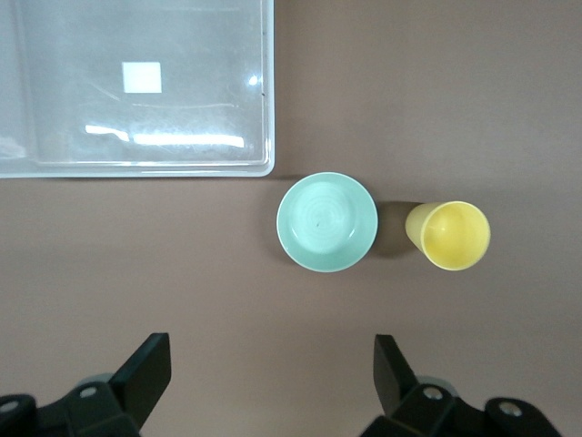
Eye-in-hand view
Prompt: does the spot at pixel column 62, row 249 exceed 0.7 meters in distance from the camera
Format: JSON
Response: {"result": false}

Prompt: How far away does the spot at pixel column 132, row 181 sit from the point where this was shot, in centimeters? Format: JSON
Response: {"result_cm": 44}

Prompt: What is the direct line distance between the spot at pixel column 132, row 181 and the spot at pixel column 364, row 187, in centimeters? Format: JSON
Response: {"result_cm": 29}

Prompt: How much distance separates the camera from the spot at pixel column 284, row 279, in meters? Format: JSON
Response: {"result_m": 0.47}

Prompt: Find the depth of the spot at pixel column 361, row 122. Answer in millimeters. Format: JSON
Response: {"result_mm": 441}

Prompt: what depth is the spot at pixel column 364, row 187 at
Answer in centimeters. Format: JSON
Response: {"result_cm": 45}

